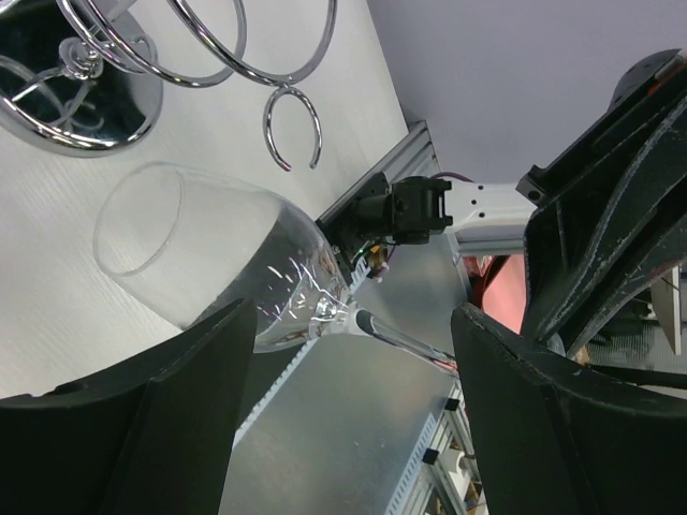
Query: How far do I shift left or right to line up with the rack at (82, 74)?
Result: 219 millimetres left.
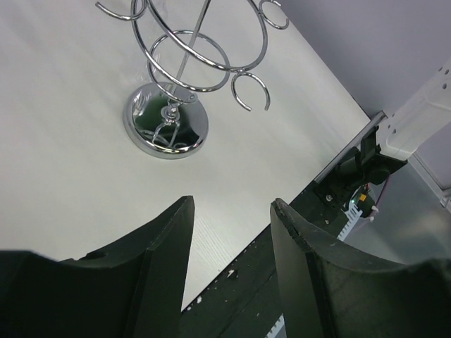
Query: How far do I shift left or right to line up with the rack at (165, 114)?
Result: 113 millimetres left.
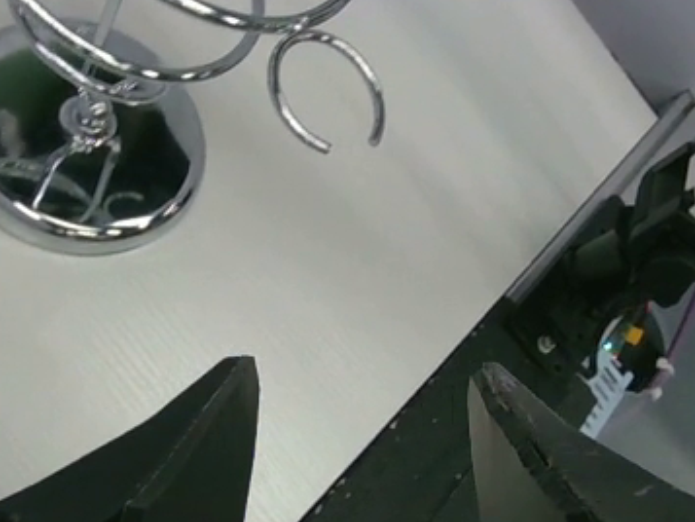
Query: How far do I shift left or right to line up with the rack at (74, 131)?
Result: 161 millimetres left.
